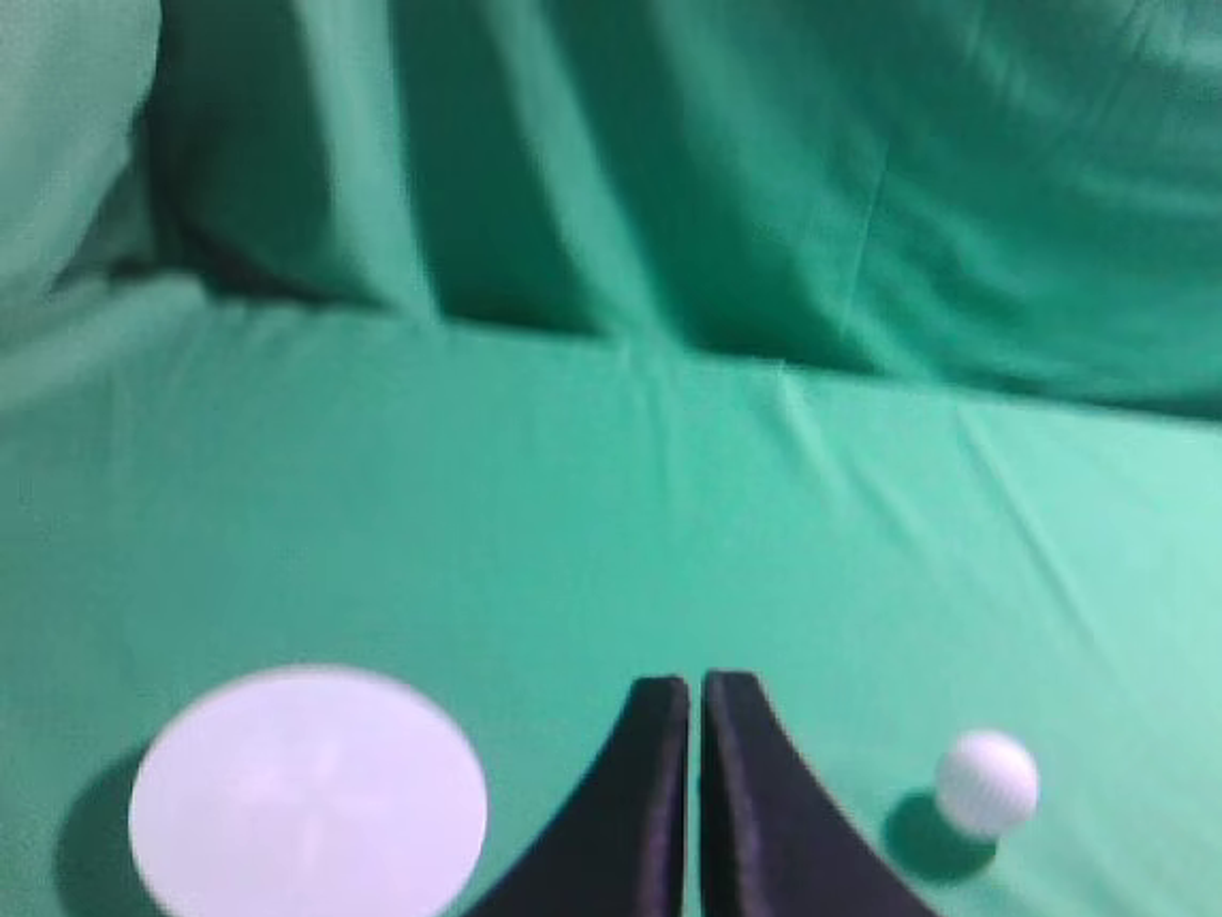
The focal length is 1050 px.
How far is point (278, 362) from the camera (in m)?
0.625
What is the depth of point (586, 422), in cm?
63.8
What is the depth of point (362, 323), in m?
0.684
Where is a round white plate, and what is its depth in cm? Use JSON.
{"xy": [310, 802], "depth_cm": 37.2}
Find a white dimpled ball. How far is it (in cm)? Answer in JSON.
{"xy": [985, 779], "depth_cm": 40.7}
